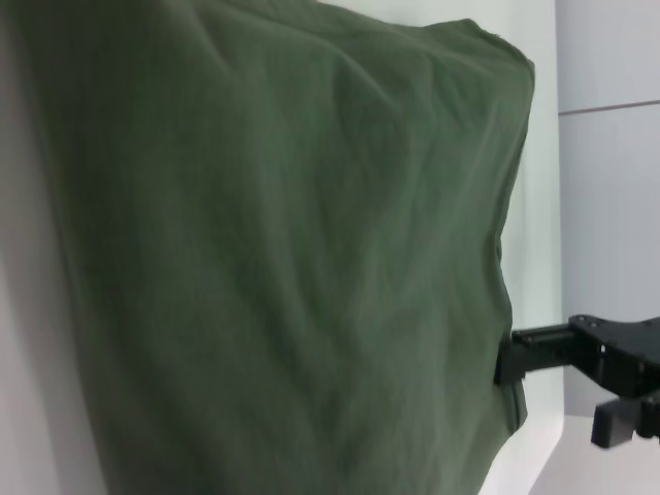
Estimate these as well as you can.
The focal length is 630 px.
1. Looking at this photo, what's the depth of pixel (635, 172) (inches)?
around 29.4 inches
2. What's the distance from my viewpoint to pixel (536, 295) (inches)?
around 24.5 inches
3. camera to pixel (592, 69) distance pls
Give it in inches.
around 30.1 inches
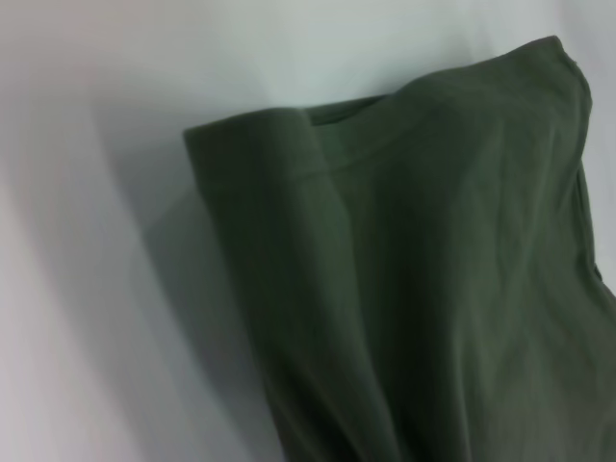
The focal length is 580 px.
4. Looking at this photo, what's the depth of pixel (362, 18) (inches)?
around 11.4 inches
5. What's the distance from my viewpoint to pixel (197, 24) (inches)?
around 8.6 inches
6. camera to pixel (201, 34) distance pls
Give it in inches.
around 8.6 inches
